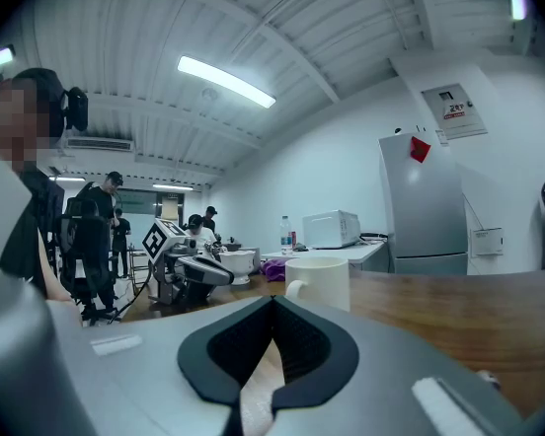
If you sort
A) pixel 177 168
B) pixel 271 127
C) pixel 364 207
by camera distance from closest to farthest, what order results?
1. pixel 364 207
2. pixel 271 127
3. pixel 177 168

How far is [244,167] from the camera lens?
3.271 meters

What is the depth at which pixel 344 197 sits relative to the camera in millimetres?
1662

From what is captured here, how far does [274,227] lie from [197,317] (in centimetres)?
240.3

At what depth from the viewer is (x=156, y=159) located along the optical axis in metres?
3.110

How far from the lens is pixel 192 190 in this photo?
4.452 meters

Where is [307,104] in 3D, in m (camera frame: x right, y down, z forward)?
(0.526, -1.768, 1.973)

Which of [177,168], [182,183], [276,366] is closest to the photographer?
[276,366]

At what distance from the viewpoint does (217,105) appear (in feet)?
6.529

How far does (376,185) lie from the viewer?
139.2 cm

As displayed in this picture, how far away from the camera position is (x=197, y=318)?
0.068 m

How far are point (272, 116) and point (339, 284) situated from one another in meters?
2.788

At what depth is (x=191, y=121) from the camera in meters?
2.063

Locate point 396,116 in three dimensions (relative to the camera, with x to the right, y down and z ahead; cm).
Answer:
(135.5, -115.0, 118.7)

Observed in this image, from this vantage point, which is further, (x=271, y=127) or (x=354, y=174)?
(x=271, y=127)

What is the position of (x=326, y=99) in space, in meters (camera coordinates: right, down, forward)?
(0.787, -1.794, 1.842)

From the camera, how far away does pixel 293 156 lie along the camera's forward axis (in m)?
2.284

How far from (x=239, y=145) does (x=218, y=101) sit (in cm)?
113.7

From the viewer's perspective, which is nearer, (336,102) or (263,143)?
(336,102)

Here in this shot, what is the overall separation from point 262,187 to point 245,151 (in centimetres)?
112.6

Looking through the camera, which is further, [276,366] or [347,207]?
[347,207]

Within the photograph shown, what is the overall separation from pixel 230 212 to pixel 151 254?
11.201ft

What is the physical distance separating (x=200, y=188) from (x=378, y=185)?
4.709m
